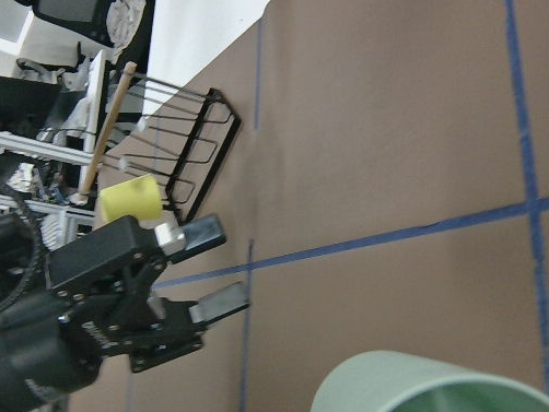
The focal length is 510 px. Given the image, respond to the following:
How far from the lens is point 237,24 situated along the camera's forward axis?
44.09 inches

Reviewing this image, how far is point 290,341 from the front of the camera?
60.7 cm

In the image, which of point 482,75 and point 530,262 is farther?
point 482,75

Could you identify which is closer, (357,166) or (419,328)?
(419,328)

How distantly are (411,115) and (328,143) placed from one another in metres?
0.125

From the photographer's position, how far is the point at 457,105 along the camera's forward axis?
18.35 inches

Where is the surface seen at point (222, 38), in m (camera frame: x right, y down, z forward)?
(-0.121, -0.390, 1.179)

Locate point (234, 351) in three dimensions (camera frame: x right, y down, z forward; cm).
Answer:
(-5.6, 20.2, 70.2)

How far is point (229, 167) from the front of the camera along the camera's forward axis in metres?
0.806

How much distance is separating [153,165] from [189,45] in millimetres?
427

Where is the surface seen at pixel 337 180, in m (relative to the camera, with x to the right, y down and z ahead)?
(0.073, -0.029, 0.585)

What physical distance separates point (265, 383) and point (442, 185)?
0.337 m

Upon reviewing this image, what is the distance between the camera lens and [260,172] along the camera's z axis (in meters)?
0.726

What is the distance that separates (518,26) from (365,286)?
0.907 feet

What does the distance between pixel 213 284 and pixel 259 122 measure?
0.258 m

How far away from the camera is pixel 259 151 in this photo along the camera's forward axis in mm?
739

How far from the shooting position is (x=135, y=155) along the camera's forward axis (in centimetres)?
119.8

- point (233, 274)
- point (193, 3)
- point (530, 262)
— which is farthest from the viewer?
point (193, 3)

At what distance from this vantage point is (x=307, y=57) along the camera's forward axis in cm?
67.9

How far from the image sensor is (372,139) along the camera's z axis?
1.802ft

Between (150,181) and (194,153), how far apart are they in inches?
5.37

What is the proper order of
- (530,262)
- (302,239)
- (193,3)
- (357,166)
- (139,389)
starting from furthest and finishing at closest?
1. (193,3)
2. (139,389)
3. (302,239)
4. (357,166)
5. (530,262)

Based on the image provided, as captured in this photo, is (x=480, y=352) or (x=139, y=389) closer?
(x=480, y=352)
